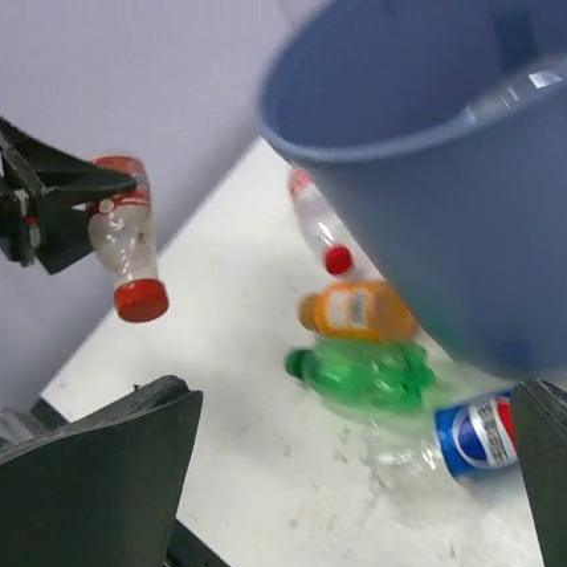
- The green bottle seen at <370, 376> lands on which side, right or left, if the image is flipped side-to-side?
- left
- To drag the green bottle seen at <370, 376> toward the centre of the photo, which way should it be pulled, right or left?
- left
